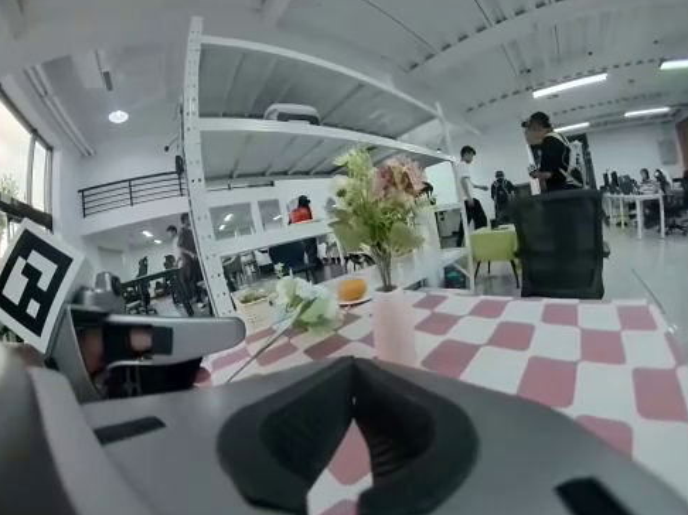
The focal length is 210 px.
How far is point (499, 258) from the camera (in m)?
2.145
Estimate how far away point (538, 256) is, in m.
1.031
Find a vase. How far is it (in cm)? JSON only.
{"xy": [392, 326], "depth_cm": 26.3}
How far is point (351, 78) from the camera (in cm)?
104.1
